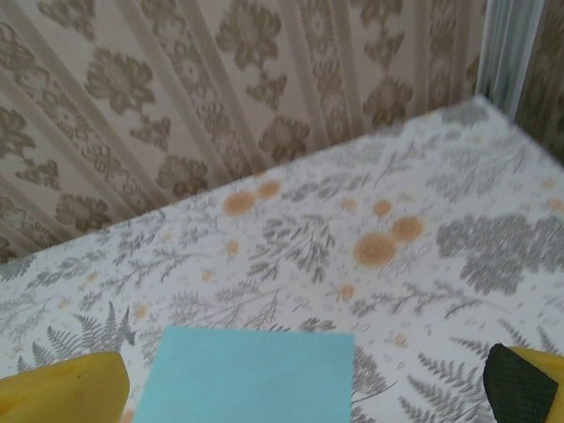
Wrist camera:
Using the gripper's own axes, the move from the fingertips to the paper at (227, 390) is 0.066 m left, 0.191 m down and 0.158 m forward.
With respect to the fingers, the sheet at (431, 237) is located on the right.
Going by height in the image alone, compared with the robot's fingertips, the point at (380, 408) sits lower.
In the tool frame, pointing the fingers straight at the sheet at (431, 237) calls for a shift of 0.127 m right and 0.092 m down.
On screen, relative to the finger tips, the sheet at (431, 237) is higher.
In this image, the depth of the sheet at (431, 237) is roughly 0.362 m.
